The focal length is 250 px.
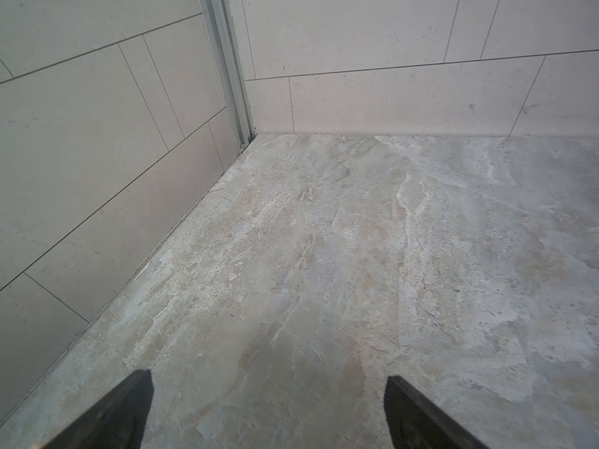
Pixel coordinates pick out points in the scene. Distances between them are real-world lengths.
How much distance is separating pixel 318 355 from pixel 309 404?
0.097ft

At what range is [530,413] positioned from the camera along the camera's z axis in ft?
0.49

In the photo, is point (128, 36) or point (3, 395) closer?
point (3, 395)

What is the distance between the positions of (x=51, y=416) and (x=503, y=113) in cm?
55.4

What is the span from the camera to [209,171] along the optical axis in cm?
42.7

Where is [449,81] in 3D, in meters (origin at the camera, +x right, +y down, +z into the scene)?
(0.190, -0.172, 0.363)

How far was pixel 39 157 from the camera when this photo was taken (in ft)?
0.68

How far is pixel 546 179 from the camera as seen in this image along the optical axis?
0.29 metres

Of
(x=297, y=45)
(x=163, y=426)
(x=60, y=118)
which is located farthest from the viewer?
(x=297, y=45)

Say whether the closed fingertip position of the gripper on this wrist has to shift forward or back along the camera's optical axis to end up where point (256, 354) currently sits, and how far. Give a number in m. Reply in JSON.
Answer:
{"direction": "forward", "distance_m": 0.088}

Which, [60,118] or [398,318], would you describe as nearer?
[398,318]

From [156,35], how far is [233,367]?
368 millimetres

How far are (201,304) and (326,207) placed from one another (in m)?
0.16

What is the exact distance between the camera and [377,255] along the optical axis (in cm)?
23.5

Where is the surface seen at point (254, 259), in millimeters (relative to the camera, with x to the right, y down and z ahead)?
(-47, 34, 245)

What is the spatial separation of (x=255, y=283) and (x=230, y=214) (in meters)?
0.11

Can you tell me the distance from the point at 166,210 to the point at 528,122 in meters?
0.49

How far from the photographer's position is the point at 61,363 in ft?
0.59

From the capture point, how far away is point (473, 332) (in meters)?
0.18

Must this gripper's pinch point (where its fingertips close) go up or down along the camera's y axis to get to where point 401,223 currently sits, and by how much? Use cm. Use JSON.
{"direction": "up", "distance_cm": 5.5}

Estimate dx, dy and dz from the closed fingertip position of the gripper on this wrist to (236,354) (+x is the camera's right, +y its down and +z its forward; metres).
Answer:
(-0.036, 0.035, 0.089)

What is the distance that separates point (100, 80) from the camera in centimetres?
25.0

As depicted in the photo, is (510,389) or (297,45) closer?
(510,389)

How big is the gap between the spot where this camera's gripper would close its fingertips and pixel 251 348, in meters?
0.10

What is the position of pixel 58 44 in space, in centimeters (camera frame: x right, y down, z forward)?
(-22.1, -15.5, 21.4)

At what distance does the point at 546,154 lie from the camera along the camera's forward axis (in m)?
0.32

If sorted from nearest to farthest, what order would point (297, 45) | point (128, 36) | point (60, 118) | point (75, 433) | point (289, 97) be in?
point (75, 433)
point (60, 118)
point (128, 36)
point (297, 45)
point (289, 97)
